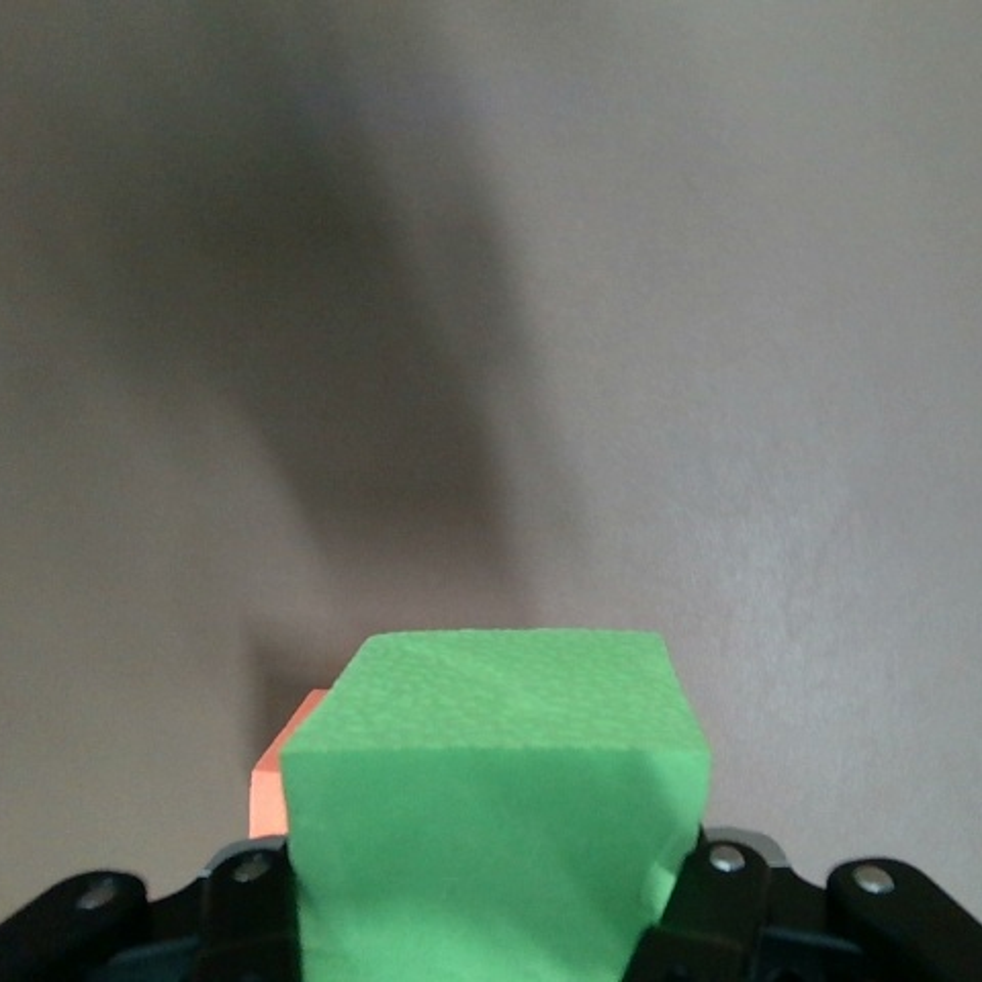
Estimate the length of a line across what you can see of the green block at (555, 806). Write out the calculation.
Physical size ≈ 5.8 cm
Endpoints: (287, 806), (702, 806)
Size in the image = 702 − 287 = 415 px
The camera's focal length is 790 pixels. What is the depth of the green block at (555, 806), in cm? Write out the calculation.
Distance = focal length × physical size ÷ size in the image = 790 × 5.8 ÷ 415 = 11.0 cm
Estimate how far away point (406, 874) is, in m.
0.112
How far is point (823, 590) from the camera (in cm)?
28.5
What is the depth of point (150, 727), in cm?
29.6
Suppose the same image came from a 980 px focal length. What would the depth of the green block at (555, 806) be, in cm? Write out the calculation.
Distance = focal length × physical size ÷ size in the image = 980 × 5.8 ÷ 415 = 13.7 cm
